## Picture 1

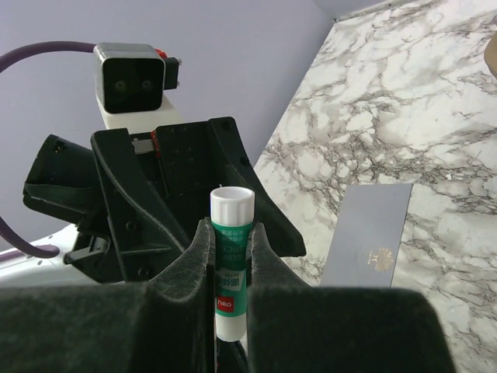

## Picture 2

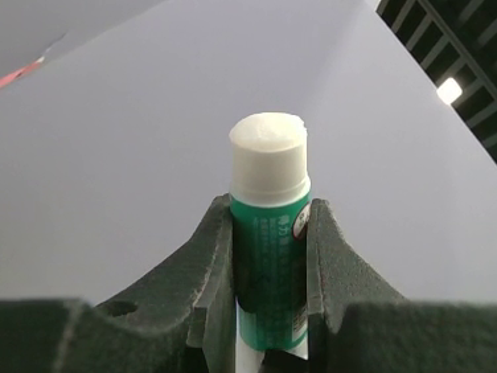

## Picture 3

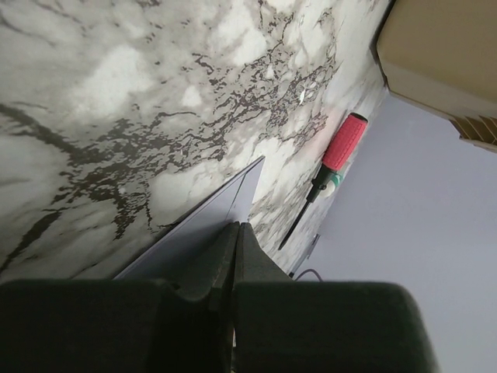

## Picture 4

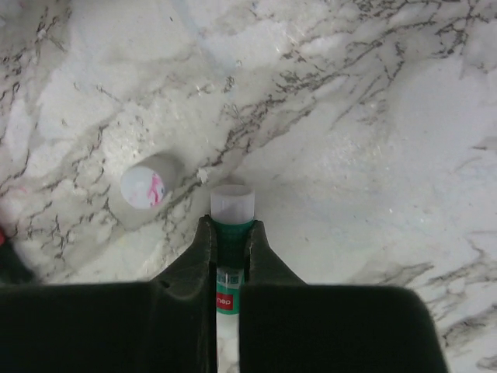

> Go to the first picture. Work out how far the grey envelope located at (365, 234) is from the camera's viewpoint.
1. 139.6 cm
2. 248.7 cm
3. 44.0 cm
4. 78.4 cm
3.
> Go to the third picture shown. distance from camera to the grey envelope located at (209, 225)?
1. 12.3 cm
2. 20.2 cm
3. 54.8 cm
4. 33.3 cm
1.
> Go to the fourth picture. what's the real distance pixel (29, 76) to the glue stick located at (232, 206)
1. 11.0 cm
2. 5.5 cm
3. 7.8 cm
1.
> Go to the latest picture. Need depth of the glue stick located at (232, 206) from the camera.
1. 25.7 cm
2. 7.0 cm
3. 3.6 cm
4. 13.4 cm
4.
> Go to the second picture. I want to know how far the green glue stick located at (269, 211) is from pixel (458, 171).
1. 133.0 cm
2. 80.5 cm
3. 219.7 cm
2.
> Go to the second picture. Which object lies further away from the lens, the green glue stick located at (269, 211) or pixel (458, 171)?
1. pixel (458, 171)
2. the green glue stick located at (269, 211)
1.
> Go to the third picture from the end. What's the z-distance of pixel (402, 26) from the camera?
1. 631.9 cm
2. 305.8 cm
2.
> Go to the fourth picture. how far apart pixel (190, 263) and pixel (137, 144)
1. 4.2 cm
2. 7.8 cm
2.
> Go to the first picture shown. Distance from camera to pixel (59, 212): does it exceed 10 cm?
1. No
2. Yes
2.
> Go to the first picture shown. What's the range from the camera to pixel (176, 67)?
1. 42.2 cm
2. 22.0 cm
2.
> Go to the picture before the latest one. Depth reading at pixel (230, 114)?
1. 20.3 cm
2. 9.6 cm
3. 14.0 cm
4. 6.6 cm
2.
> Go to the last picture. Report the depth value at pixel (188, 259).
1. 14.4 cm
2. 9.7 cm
2.
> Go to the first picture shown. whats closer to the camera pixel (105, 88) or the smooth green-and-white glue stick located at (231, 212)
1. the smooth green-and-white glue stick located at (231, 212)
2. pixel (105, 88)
1.
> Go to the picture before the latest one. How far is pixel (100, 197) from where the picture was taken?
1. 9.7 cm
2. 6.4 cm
2.
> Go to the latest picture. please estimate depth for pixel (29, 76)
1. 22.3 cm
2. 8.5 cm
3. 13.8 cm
3.
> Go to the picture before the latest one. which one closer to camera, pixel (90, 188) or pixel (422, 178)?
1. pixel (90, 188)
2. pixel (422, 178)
1.
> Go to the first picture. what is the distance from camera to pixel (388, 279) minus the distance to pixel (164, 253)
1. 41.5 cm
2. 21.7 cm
2.
